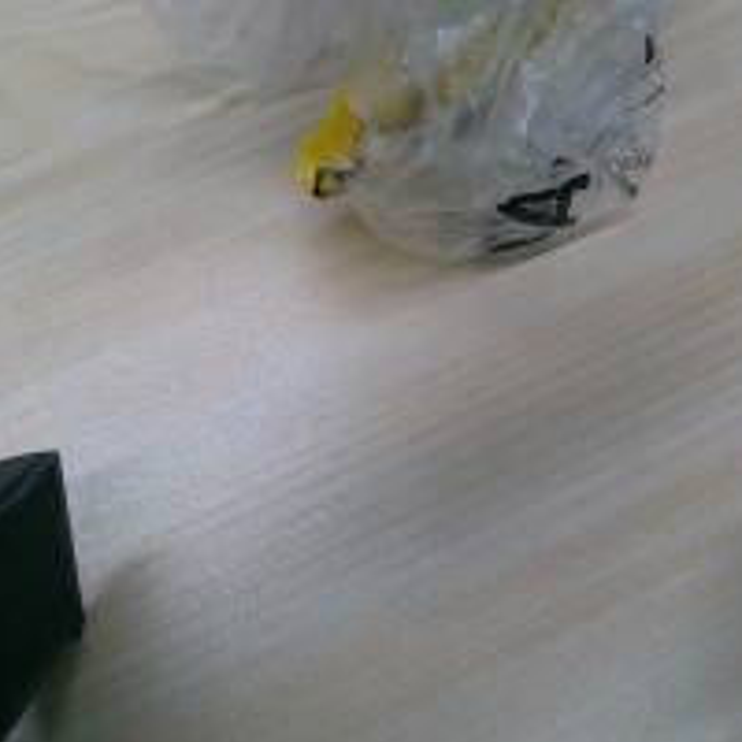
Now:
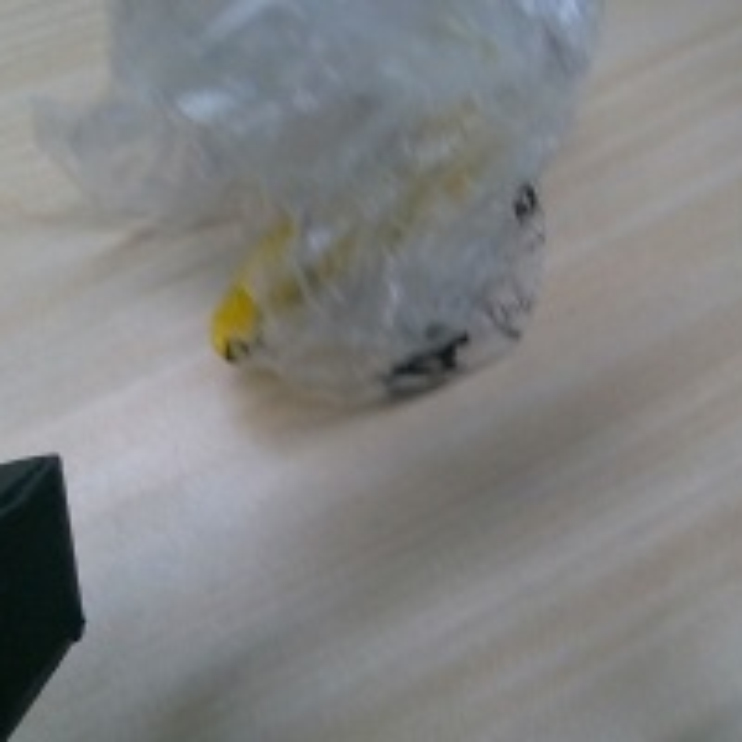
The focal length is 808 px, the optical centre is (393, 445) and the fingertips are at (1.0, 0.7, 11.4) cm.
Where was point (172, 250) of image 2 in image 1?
[260, 114]
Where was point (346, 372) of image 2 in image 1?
[456, 208]
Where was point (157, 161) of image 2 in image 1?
[255, 7]
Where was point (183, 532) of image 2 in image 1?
[256, 396]
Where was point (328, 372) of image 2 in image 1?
[433, 210]
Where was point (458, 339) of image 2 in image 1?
[578, 180]
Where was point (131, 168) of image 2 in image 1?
[226, 14]
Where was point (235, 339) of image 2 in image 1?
[329, 168]
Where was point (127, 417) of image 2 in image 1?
[197, 275]
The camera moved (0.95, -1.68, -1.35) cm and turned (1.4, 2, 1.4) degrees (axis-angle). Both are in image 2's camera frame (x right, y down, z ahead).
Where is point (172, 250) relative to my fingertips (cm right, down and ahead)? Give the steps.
In image 1: (260, 114)
Lens distortion: small
Without the rotation = (260, 114) rotated by (-1.4, -2, -1.4) degrees = (224, 138)
Disparity in y = 138 - 250 = -112 px
Pixels from centre = 138 - 445 = -307 px
Depth = (focal length · move down - pixels from centre · move ahead) / disparity = (808 · (-1.68) - (-307) · (-1.35)) / (-112) = (-1357.44 - 414.45) / (-112) = -1771.89 / (-112) = 15.8 cm
Right of the camera = (x - centre x) · depth / focal length = (172 - 393) · 15.8 / 808 = -4.3 cm
Down from the camera = (y - centre y) · depth / focal length = (250 - 445) · 15.8 / 808 = -3.8 cm
From the fingertips = (right, down, depth) - fingertips = (-4.3, -3.8, 15.8) - (1.0, 0.7, 11.4) = (-5.3, -4.5, 4.4) cm
Between the fingers? no
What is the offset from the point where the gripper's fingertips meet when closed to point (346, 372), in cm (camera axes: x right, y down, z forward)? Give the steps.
In image 1: (456, 208)
Lens distortion: small
Without the rotation = (456, 208) rotated by (-1.4, -2, -1.4) degrees = (422, 229)
Disparity in y = 229 - 372 = -143 px
Pixels from centre = 229 - 445 = -216 px
Depth = (focal length · move down - pixels from centre · move ahead) / disparity = (808 · (-1.68) - (-216) · (-1.35)) / (-143) = (-1357.44 - 291.6) / (-143) = -1649.04 / (-143) = 11.5 cm
Right of the camera = (x - centre x) · depth / focal length = (346 - 393) · 11.5 / 808 = -0.7 cm
Down from the camera = (y - centre y) · depth / focal length = (372 - 445) · 11.5 / 808 = -1.0 cm
From the fingertips = (right, down, depth) - fingertips = (-0.7, -1.0, 11.5) - (1.0, 0.7, 11.4) = (-1.7, -1.7, 0.1) cm
Between the fingers? maybe
